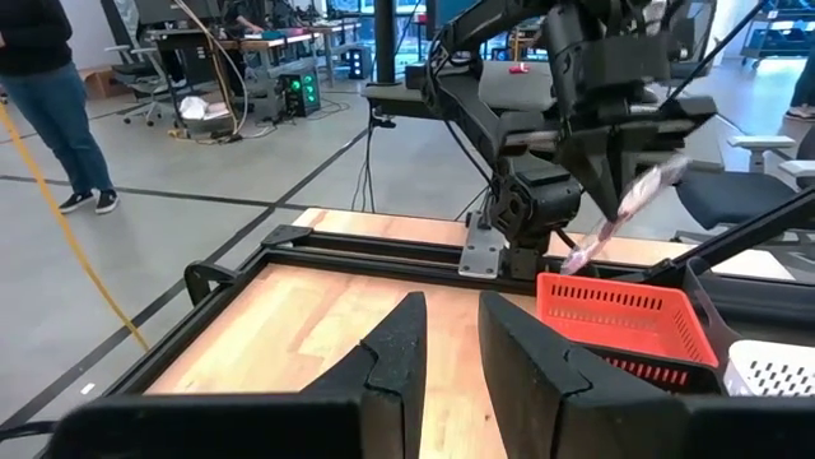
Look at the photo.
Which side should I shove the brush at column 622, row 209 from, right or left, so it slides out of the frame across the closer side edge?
left

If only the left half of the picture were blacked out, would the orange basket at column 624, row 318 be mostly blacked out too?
no

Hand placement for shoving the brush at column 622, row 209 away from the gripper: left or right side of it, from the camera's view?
left

